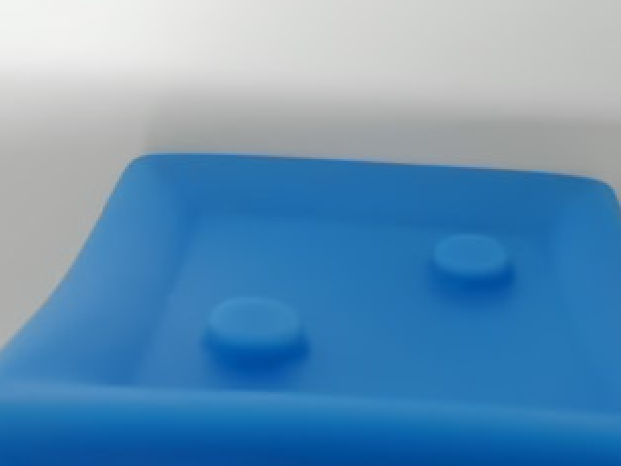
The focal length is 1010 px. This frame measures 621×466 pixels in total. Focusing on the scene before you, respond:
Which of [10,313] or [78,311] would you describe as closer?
[78,311]

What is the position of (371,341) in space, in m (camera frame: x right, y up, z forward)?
(0.005, -0.009, 0.080)

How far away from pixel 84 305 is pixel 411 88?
4.4cm

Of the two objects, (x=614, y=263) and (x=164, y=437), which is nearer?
(x=164, y=437)

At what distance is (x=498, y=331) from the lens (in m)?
0.082

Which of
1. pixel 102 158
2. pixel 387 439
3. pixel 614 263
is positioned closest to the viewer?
pixel 387 439

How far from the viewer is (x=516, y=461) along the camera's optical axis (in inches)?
2.76

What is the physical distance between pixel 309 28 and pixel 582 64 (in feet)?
0.098

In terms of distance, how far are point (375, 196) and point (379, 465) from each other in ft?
0.115

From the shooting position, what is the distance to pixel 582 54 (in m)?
0.106

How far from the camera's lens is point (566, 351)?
0.261ft

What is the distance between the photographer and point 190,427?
0.071 metres

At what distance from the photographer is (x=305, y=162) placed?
10.9 centimetres

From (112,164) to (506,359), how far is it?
2.16 inches

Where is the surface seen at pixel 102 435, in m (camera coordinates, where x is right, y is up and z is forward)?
(-0.014, -0.014, 0.072)

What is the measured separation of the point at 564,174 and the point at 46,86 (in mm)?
58

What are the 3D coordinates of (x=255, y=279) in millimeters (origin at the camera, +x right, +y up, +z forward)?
(-5, -4, 89)

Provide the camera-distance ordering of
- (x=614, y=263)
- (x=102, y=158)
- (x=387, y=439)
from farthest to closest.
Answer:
(x=102, y=158) → (x=614, y=263) → (x=387, y=439)

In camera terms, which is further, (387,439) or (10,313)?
(10,313)

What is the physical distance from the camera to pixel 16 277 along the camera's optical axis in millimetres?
121

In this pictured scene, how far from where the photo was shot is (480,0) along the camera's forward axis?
105 mm

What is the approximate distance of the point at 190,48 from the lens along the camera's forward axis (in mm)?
109
